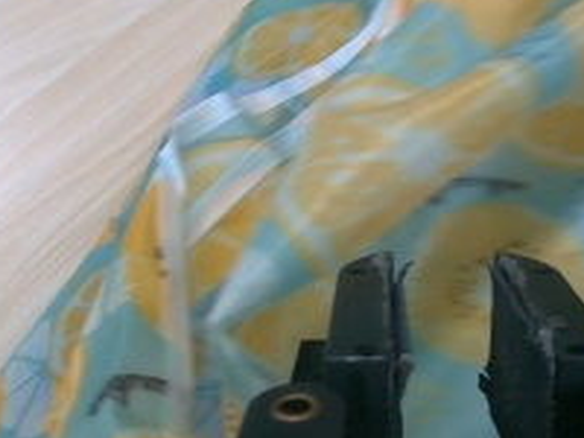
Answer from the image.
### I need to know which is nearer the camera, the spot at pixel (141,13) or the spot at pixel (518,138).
spot at pixel (518,138)

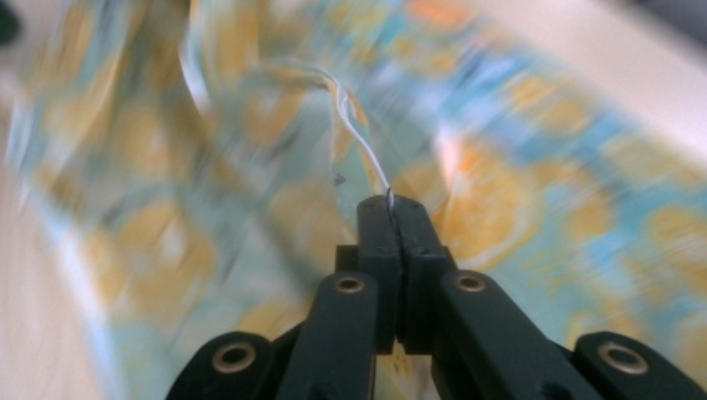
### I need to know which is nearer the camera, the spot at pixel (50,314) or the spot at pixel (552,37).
spot at pixel (50,314)

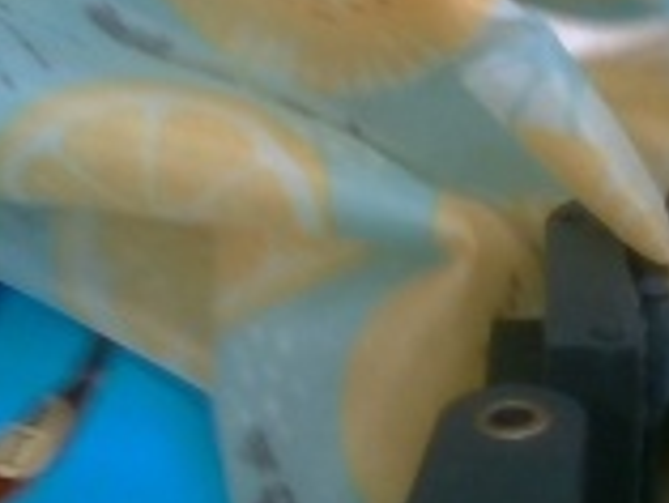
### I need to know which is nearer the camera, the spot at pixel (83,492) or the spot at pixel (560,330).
spot at pixel (560,330)

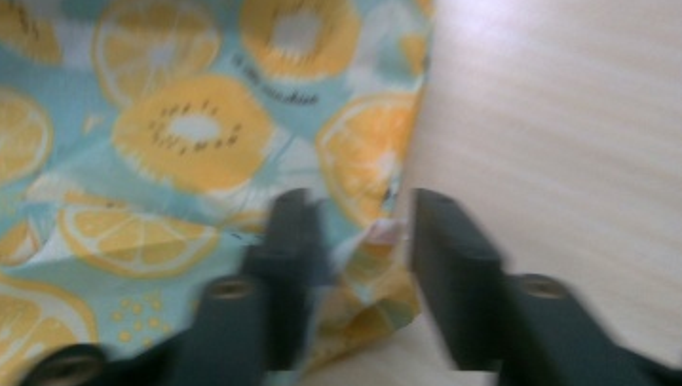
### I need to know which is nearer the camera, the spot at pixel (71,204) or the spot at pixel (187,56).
spot at pixel (71,204)

